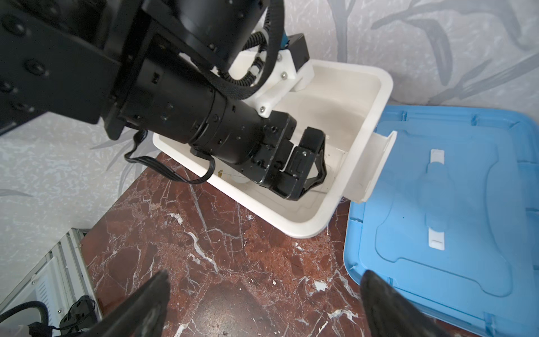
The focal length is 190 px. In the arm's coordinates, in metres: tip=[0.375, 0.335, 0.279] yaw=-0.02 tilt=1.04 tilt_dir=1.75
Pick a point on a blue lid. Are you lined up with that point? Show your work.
Blue lid: at (457, 185)
Where the gripper would land if lowered vertically: (311, 286)
Gap right in the picture ≈ 0.252 m
Gap up in the picture ≈ 0.131 m
Picture right, in the arm's axes = (cos(yaw), sin(yaw)) = (cos(-0.02), sin(-0.02)) = (1.000, -0.020)
Picture up, in the arm's axes = (-sin(yaw), cos(yaw)) = (0.020, 1.000)
Move = gap right × picture right + gap up × picture up = 0.252 × (1.000, -0.020) + 0.131 × (0.020, 1.000) = (0.255, 0.126) m
Goal = tip + move = (0.375, 0.335) + (0.255, 0.126) = (0.630, 0.461) m
Length of the move = √(0.255² + 0.126²) = 0.284 m
Lined up (within 0.02 m)? 0.284 ≥ 0.02, so no
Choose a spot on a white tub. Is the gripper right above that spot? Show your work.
White tub: at (339, 106)
Where the gripper would land if lowered vertically: (311, 286)
Gap right in the picture ≈ 0.090 m
Gap up in the picture ≈ 0.242 m
Picture right, in the arm's axes = (cos(yaw), sin(yaw)) = (cos(-0.02), sin(-0.02)) = (1.000, -0.020)
Picture up, in the arm's axes = (-sin(yaw), cos(yaw)) = (0.020, 1.000)
Move = gap right × picture right + gap up × picture up = 0.090 × (1.000, -0.020) + 0.242 × (0.020, 1.000) = (0.095, 0.240) m
Goal = tip + move = (0.375, 0.335) + (0.095, 0.240) = (0.470, 0.575) m
Length of the move = √(0.095² + 0.240²) = 0.258 m
Lined up (within 0.02 m)? 0.258 ≥ 0.02, so no
